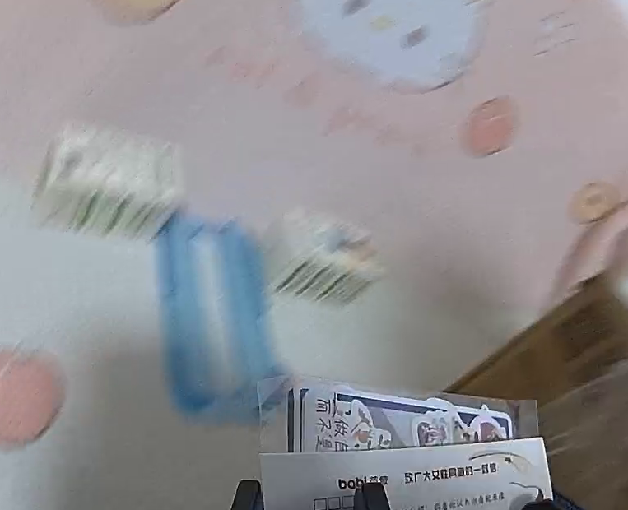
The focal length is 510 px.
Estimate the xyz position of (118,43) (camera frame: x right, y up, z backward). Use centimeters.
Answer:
(-12.1, 14.0, -28.5)

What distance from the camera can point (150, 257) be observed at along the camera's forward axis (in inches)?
12.47

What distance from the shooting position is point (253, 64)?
0.336m

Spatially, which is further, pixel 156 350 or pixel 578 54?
pixel 578 54

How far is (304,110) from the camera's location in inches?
14.59

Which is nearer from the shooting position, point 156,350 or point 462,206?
point 156,350

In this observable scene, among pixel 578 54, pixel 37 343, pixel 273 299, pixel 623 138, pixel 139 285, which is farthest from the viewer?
pixel 623 138

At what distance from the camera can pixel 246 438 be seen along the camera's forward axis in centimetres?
27.0

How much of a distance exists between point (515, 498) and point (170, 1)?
1.067 ft

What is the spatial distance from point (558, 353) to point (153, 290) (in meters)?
0.248

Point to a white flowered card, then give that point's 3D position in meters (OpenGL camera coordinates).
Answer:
[436,504], at (0.038, -0.076, -0.139)

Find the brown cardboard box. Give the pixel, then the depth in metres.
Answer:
(617,381), 0.232 metres

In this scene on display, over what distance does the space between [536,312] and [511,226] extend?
0.416ft

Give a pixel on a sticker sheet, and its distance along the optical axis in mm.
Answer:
[395,422], 147 mm

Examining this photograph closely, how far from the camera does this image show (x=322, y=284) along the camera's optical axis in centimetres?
37.5

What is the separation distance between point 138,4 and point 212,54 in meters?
0.063

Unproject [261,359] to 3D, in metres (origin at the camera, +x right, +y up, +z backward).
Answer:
(-0.034, -0.066, -0.315)

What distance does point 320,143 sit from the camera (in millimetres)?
389

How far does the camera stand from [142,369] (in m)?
0.261

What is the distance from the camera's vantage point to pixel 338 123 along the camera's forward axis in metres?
0.387
